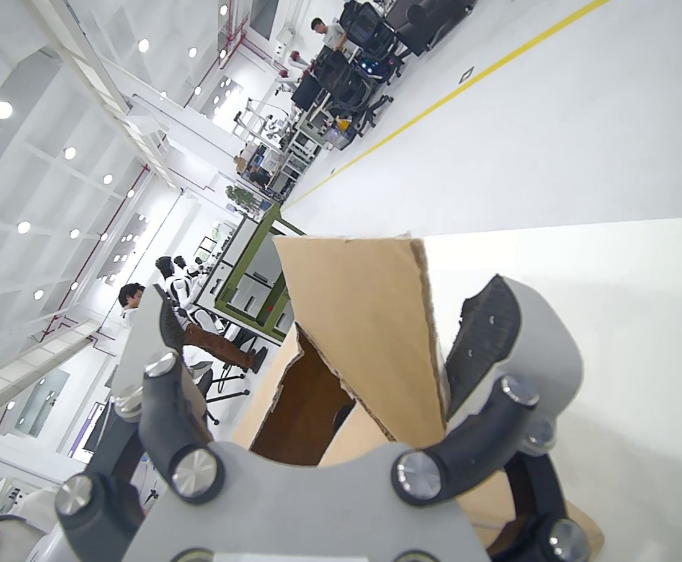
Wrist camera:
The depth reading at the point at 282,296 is 175 centimetres.
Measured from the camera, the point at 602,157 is 98 centimetres away.
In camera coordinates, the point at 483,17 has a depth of 251 centimetres.
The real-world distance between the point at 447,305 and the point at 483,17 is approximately 338 centimetres.
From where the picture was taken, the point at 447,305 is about 41 centimetres away.
